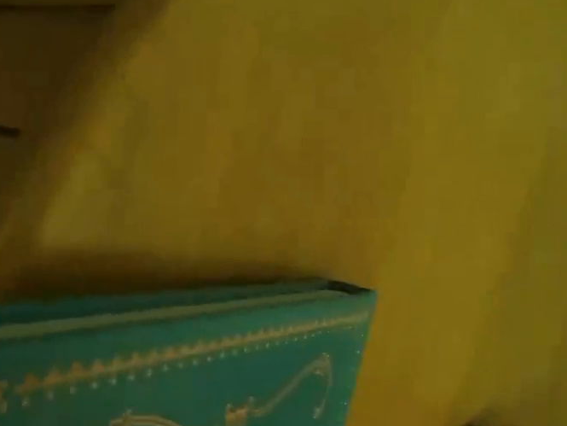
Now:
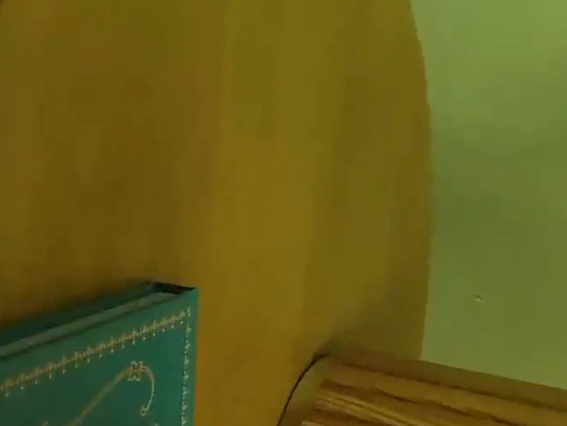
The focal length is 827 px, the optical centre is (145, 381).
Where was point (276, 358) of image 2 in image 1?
[429, 411]
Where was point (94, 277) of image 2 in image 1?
[270, 251]
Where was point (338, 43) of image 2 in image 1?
[553, 95]
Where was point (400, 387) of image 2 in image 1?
out of view
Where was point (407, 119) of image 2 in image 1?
out of view
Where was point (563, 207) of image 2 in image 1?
out of view
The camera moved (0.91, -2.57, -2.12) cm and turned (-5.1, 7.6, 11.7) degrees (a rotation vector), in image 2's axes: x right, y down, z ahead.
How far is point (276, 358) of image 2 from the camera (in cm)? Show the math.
Match in image 1: (429, 411)
Lens distortion: small
Corrected for the turn = (429, 411) rotated by (5.1, -7.6, -11.7) degrees = (305, 293)
Disparity in y = 293 - 358 = -65 px
Pixels from centre = 293 - 381 = -88 px
Depth = (focal length * move down - pixels from centre * move ahead) / disparity = (827 * (-2.57) - (-88) * (-2.12)) / (-65) = (-2125.39 - 186.56) / (-65) = -2311.95 / (-65) = 35.6 cm
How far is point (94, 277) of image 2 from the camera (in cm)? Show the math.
Match in image 1: (270, 251)
Lens distortion: small
Corrected for the turn = (270, 251) rotated by (5.1, -7.6, -11.7) degrees = (125, 164)
Disparity in y = 164 - 277 = -113 px
Pixels from centre = 164 - 381 = -217 px
Depth = (focal length * move down - pixels from centre * move ahead) / disparity = (827 * (-2.57) - (-217) * (-2.12)) / (-113) = (-2125.39 - 460.04) / (-113) = -2585.43 / (-113) = 22.9 cm
